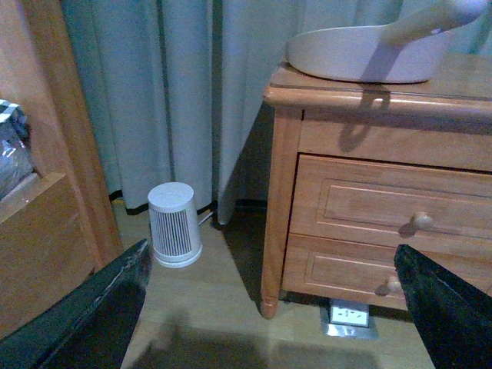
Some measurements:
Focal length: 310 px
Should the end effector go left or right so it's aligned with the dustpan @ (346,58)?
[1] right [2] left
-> [1] right
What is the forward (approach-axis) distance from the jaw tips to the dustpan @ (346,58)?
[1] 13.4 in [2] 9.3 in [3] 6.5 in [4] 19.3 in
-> [1] 13.4 in
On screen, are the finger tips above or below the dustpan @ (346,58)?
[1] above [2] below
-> [2] below
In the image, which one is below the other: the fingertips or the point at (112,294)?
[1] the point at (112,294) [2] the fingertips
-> [1] the point at (112,294)
